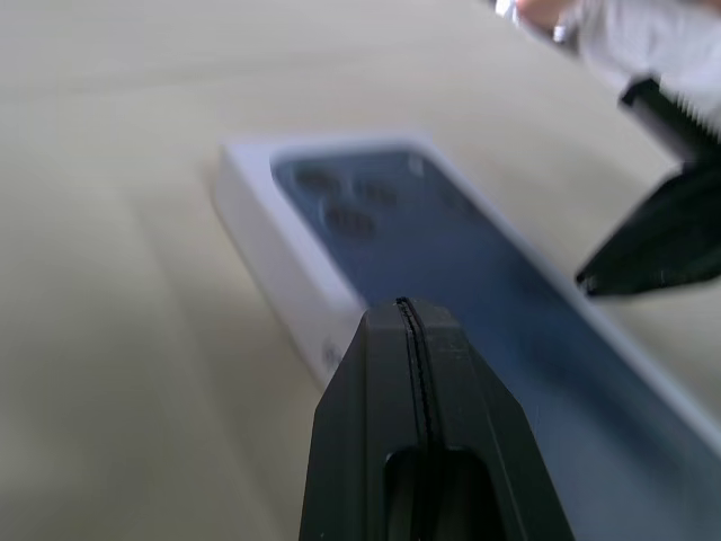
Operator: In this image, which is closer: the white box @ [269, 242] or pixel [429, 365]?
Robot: Pixel [429, 365] is the nearer one.
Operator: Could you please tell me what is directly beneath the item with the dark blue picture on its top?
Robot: A pale, beige surface
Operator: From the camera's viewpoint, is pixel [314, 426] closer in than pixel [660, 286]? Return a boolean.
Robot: true
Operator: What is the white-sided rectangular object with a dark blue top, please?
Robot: A phone box
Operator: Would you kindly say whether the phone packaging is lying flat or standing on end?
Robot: It is lying flat.
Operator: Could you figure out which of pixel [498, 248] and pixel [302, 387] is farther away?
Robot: pixel [498, 248]
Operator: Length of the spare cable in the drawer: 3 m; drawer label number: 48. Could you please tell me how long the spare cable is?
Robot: 3 m
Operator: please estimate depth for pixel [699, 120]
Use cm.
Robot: About 16.1 centimeters.
